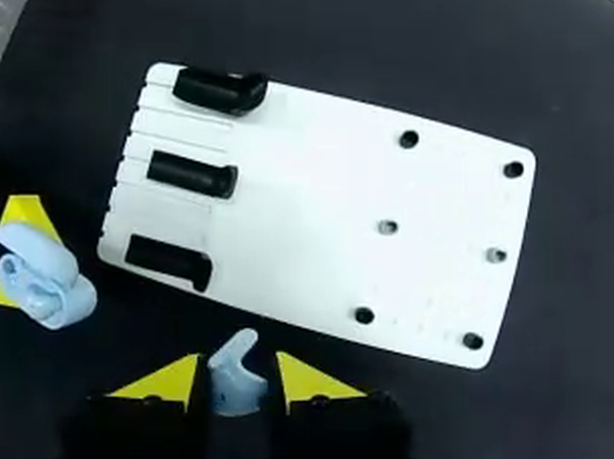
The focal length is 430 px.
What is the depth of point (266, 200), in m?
0.287
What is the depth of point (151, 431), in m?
0.076
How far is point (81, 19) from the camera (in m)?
0.337
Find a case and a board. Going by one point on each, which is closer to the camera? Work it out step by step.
Case: pixel (47, 282), depth ≈ 17.3 cm
Board: pixel (327, 232), depth ≈ 27.8 cm
Comparison: 17.3 < 27.8
Closer: case
